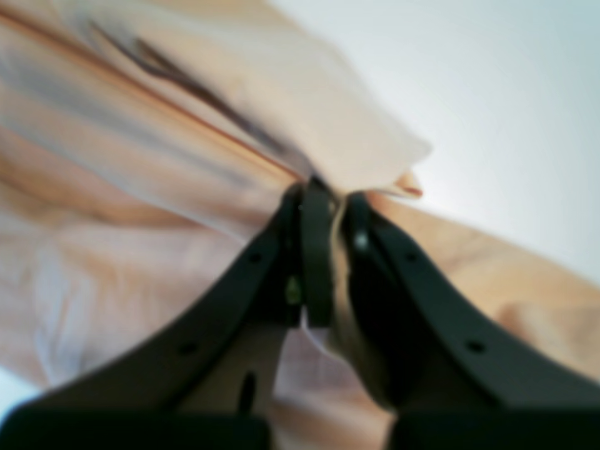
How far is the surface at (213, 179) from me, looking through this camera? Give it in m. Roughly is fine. Around 0.15 m.
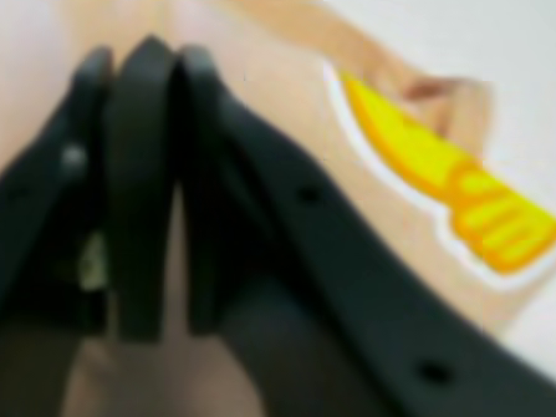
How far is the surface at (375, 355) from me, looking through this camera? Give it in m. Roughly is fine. Around 0.06 m.
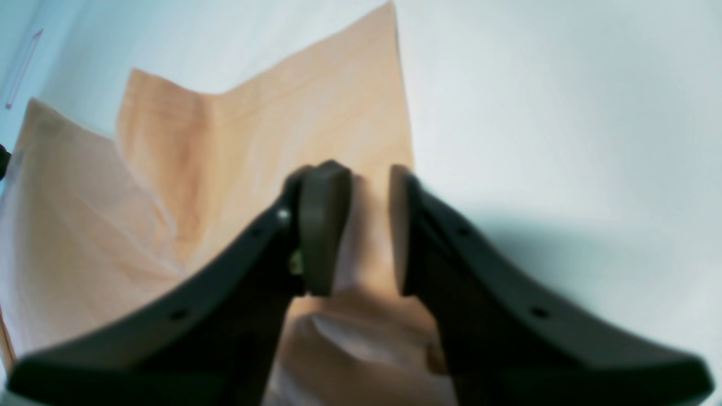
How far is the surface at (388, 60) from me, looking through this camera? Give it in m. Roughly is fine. Around 0.15 m.
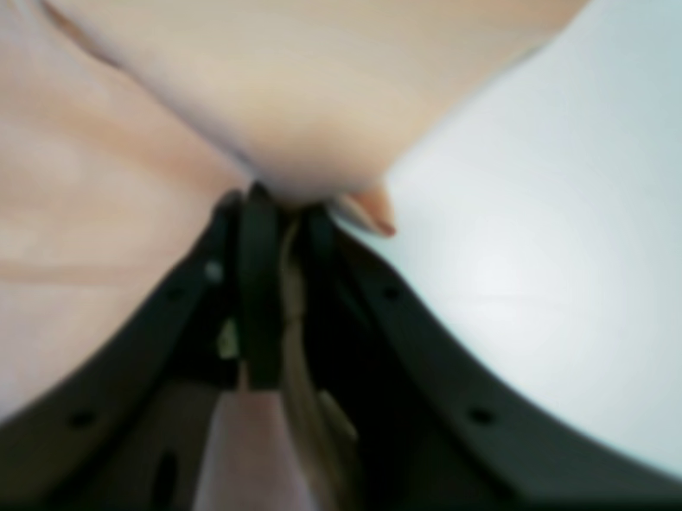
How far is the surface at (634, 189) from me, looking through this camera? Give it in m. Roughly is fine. Around 0.13 m.
